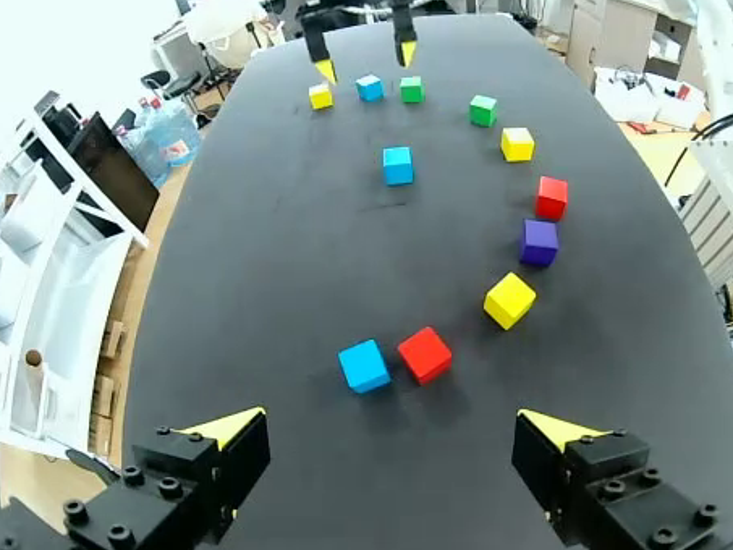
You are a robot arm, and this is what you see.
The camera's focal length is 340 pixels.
how far the blue cube @ <364, 368> from the red cube @ <426, 355>
Report lengths in inches.
1.9

Is the blue cube @ <364, 368> more than 2 inches wide, edge to edge? True or false?
False.

What depth would a depth sensor at the camera report for the red cube @ <426, 355> (inches)?
9.9

